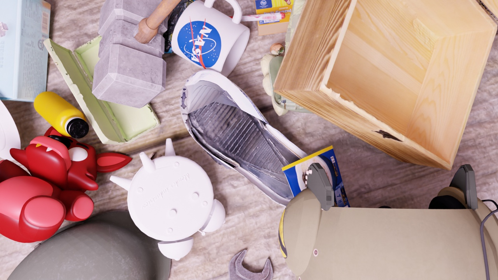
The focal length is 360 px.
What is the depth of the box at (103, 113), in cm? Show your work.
Endpoints: (49, 38), (113, 144)
Physical size ~ 19.9 cm
Size in the image = sqrt((113 - 49)**2 + (144 - 38)**2) = 124 px
Depth = focal length * physical size / size in the image = 360 * 19.9 / 124 = 57.8 cm
